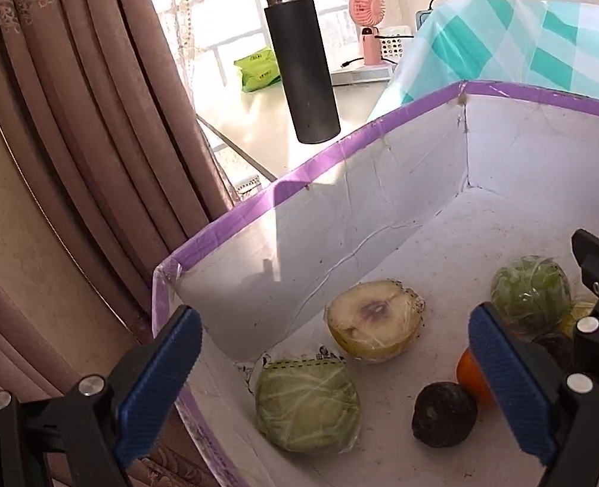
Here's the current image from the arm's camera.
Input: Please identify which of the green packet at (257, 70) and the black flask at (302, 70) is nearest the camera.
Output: black flask
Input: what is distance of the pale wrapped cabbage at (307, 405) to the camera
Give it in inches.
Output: 7.9
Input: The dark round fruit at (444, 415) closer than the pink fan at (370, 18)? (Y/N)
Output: Y
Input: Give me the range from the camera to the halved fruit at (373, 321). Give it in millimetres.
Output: 236
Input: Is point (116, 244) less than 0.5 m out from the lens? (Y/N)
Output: N
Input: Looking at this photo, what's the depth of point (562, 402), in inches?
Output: 2.4
